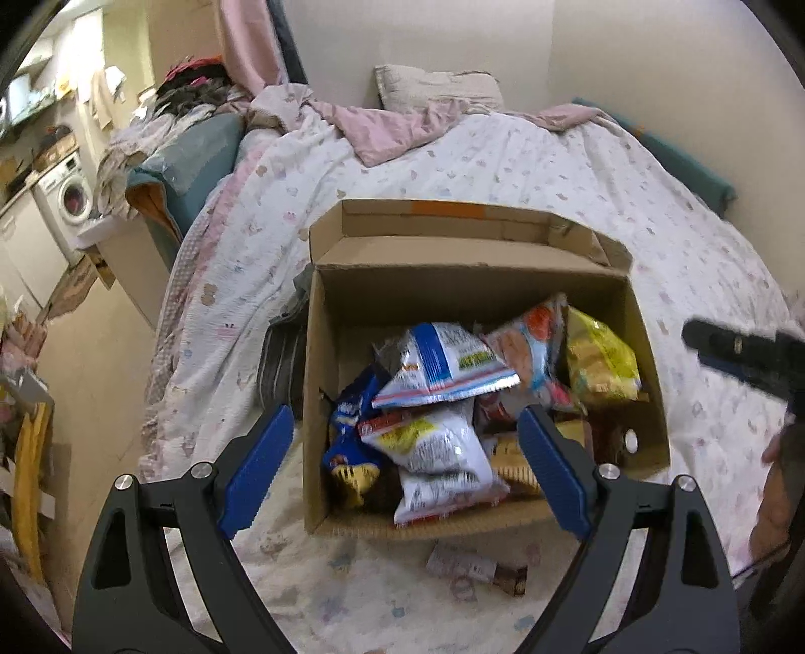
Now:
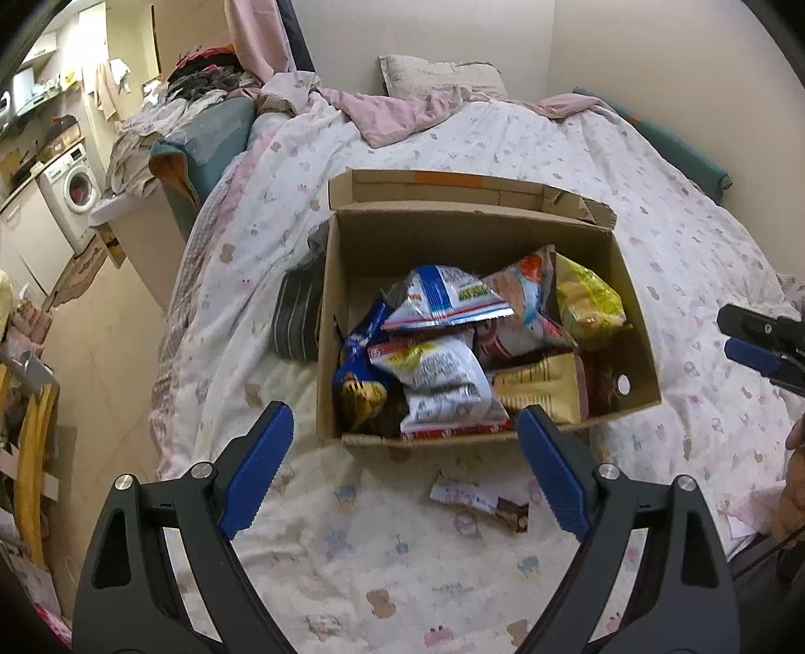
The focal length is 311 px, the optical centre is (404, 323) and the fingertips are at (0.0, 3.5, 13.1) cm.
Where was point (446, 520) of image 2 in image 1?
[443, 586]
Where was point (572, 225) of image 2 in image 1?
[585, 273]
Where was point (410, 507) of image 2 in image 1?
[406, 574]
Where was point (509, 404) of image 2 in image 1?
[511, 476]
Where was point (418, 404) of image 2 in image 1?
[413, 492]
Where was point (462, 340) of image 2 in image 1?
[462, 415]
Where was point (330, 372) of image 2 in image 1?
[317, 451]
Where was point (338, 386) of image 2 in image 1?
[327, 469]
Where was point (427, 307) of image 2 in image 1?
[424, 378]
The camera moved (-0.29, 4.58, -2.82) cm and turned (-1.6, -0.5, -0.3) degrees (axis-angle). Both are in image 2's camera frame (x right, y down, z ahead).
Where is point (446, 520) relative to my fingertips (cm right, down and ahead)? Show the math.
In image 1: (443, 586)
Lens distortion: too large to triangulate
Depth ≈ 21.6 cm
Right of the camera ≈ 3.5 cm
Down from the camera ≈ 16.2 cm
Offset = (right, down, depth) − fingertips = (3.5, 16.2, 21.6) − (0.0, 3.5, 13.1) = (3.5, 12.7, 8.5) cm
Between the fingers? no
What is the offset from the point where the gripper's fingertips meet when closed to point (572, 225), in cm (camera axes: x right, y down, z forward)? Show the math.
In image 1: (585, 273)
Lens distortion: too large to triangulate
Depth ≈ 25.9 cm
Right of the camera ≈ 16.2 cm
Down from the camera ≈ -9.4 cm
Offset = (right, down, depth) − fingertips = (16.2, -9.4, 25.9) − (0.0, 3.5, 13.1) = (16.2, -12.9, 12.8) cm
Between the fingers? no
